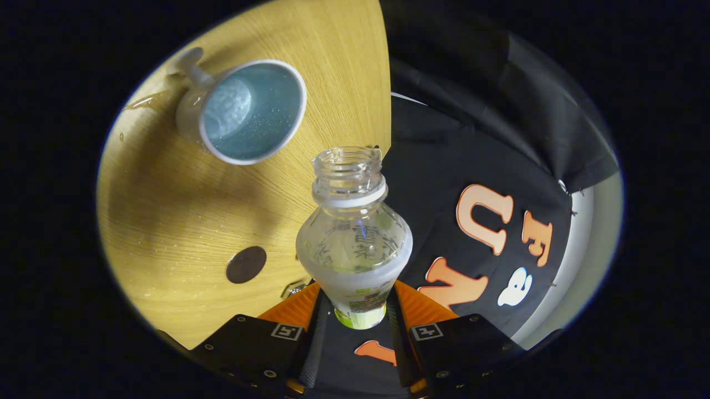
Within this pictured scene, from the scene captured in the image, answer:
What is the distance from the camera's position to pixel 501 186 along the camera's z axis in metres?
0.693

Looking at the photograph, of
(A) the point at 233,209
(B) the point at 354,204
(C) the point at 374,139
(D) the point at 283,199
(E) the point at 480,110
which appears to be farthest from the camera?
(E) the point at 480,110

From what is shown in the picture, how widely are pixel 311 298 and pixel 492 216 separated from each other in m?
0.831

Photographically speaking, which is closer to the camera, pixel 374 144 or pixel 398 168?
pixel 374 144

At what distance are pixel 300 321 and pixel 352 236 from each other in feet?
0.224

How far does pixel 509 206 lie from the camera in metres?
0.660

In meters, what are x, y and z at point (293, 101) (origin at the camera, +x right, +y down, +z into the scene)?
(-0.044, -0.079, 0.094)

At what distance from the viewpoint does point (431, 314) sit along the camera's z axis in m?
0.084

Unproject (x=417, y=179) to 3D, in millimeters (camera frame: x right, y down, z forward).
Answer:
(246, -133, 745)

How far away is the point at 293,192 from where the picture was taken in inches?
13.00

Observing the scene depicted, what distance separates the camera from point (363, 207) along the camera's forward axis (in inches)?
3.02

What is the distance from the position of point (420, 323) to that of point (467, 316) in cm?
2.7

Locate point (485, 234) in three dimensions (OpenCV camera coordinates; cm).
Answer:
(53.3, 13.6, 63.5)

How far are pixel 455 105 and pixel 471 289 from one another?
3.218ft

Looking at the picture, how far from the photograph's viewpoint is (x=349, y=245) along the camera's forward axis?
8.0 centimetres

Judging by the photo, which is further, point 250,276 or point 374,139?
point 374,139

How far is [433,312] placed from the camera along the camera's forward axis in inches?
3.39

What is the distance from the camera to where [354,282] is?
0.078m

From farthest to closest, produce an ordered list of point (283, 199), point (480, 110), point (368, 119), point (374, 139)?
point (480, 110) > point (374, 139) > point (368, 119) > point (283, 199)

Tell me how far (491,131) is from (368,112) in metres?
0.807

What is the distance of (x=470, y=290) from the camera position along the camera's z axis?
0.563 meters

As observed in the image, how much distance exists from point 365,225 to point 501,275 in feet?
2.821

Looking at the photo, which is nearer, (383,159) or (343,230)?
(343,230)
